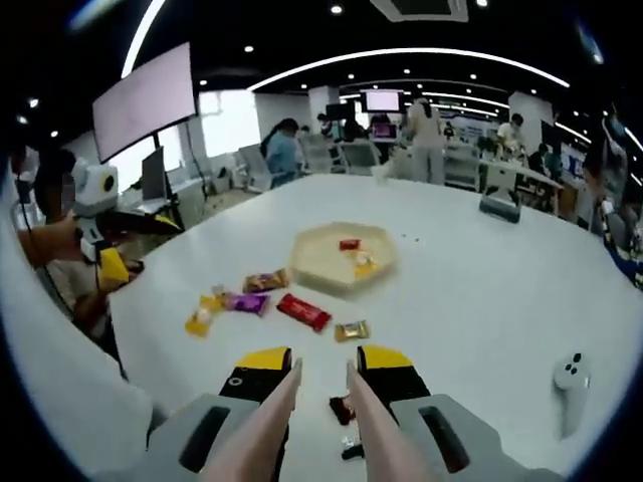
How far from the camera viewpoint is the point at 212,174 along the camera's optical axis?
4220 mm

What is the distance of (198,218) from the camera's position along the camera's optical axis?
2.18 metres

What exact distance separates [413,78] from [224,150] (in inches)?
202.97

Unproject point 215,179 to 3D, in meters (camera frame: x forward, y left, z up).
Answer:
(4.209, 2.505, 1.590)

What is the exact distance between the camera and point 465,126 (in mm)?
4200

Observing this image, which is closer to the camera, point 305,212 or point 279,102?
point 305,212

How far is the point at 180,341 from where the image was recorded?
260 mm

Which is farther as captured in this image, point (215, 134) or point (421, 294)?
point (215, 134)

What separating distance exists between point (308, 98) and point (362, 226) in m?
7.14

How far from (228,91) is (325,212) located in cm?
549.9

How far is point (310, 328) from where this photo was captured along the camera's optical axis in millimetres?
284

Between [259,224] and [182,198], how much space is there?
5.964 ft

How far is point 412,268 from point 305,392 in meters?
0.28

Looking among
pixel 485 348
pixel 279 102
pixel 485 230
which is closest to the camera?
pixel 485 348

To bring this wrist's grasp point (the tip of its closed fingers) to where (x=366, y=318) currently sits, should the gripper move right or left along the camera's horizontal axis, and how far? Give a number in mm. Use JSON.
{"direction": "right", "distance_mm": 47}

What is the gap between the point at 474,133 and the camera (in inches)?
162.13

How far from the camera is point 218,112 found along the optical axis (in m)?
3.87

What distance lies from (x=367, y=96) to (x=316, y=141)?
979 mm

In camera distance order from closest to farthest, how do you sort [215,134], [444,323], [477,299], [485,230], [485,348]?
[485,348] < [444,323] < [477,299] < [485,230] < [215,134]

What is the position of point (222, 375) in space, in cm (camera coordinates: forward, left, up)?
(21.8, 13.4, -16.4)

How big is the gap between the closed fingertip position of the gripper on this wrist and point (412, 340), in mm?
170

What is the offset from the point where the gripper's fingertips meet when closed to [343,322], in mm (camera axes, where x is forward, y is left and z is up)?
(162, -14, -50)

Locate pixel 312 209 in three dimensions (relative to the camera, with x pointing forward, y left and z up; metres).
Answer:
(0.691, 0.041, 0.130)

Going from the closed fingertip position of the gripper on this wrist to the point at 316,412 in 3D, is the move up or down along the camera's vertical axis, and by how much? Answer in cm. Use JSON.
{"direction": "down", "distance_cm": 11.9}

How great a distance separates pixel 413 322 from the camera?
271mm

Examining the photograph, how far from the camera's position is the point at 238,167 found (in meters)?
4.28

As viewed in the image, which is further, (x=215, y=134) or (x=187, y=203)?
(x=215, y=134)
